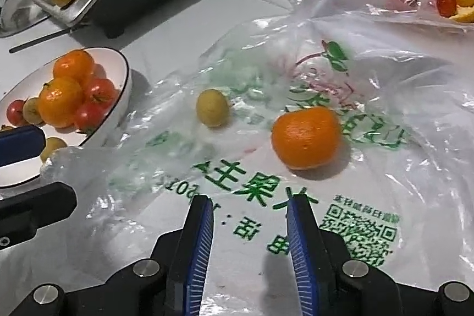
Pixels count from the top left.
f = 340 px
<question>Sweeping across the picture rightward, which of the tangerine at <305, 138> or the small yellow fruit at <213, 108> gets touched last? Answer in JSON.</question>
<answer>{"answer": "the tangerine"}</answer>
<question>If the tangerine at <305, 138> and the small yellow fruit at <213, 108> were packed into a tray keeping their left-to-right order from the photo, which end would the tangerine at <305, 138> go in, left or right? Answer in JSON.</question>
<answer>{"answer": "right"}</answer>
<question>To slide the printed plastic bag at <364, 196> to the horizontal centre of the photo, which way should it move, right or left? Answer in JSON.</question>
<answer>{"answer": "left"}</answer>
